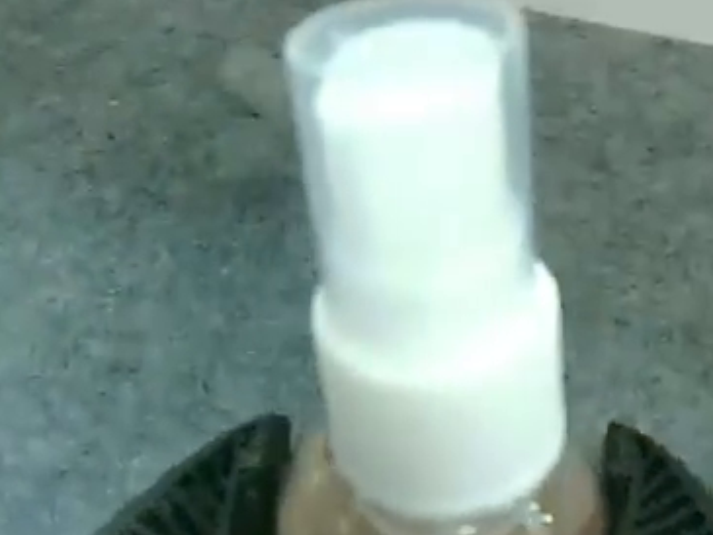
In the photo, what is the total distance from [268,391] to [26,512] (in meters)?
0.06

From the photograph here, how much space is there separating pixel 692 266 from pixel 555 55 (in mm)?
76

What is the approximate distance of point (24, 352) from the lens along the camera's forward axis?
0.22 m

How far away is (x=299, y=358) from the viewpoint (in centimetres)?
21.2

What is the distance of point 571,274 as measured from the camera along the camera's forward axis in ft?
0.70

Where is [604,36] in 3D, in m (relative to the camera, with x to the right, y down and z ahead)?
(0.072, -0.067, 0.253)

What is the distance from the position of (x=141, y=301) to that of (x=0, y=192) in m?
0.06

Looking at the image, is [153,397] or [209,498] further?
[153,397]

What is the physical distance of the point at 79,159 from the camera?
0.25 meters

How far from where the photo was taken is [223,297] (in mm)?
222

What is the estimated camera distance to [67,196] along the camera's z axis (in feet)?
0.80

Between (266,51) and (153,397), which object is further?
(266,51)

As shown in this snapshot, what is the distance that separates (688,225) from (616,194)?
1.9 cm

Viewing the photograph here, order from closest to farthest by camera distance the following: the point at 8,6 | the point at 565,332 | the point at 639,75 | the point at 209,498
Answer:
1. the point at 209,498
2. the point at 565,332
3. the point at 639,75
4. the point at 8,6

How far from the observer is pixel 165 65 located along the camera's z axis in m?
0.27

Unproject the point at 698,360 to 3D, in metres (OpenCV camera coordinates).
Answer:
(0.079, 0.021, 0.200)

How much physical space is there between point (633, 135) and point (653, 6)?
40 millimetres

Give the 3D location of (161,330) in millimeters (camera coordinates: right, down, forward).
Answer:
(-48, 16, 219)

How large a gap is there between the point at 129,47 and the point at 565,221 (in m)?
0.14

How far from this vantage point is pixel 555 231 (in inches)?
8.72

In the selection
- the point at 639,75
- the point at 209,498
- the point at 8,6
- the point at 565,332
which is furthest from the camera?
the point at 8,6

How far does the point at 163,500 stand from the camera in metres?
0.10

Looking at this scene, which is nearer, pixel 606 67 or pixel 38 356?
pixel 38 356
